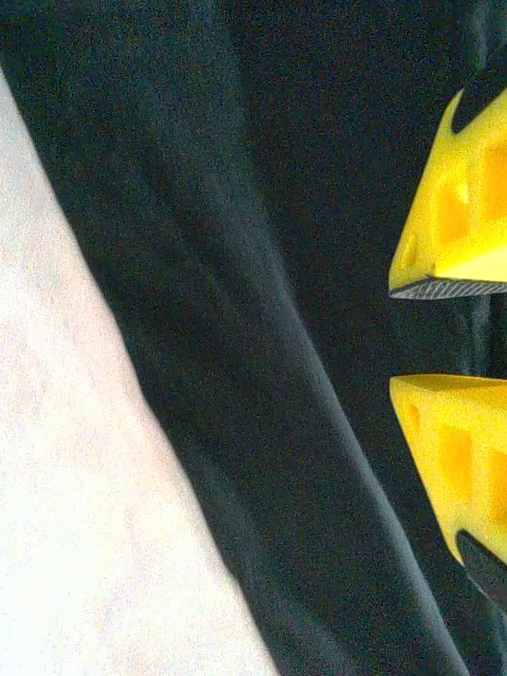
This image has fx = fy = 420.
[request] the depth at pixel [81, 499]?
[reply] 15.4 centimeters.
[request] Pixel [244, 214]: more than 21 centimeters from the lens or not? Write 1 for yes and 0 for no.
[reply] 0
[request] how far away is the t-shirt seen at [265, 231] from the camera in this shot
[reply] 14.2 centimeters.
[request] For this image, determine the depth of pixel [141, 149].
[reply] 12.5 centimeters.
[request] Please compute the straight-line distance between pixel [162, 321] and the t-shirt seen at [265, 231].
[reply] 4.7 centimeters.
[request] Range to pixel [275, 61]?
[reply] 12.7 centimeters.
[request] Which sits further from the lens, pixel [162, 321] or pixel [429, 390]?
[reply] Pixel [162, 321].
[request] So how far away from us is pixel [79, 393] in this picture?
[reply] 14.3 centimeters.
